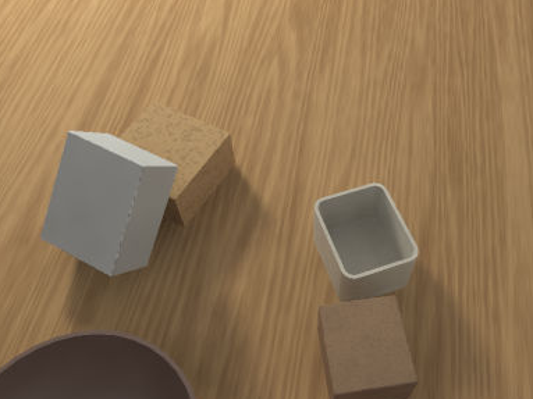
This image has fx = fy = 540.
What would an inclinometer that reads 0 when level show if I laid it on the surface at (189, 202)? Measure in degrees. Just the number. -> 90
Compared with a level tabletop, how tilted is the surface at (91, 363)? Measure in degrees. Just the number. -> 51
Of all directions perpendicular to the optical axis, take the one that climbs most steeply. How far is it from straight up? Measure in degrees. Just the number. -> 55
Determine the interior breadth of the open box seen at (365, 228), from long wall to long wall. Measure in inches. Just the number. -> 2
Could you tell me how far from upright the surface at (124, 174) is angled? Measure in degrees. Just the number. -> 47
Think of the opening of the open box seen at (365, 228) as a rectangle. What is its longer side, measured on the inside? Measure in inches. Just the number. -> 3
